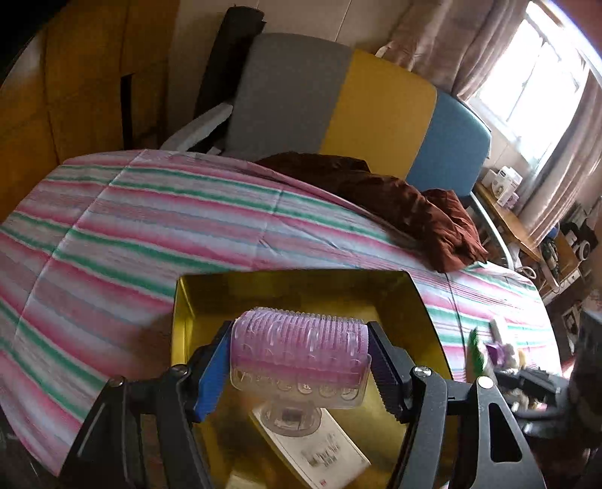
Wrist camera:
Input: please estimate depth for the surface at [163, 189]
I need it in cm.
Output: 33.6 centimeters.
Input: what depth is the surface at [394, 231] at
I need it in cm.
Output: 41.6 centimeters.
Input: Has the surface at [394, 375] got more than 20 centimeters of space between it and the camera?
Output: No.
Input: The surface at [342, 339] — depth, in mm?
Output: 98 millimeters.
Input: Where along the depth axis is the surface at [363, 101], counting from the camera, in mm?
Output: 679 millimeters.
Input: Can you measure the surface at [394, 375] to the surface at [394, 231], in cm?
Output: 38.6 centimeters.
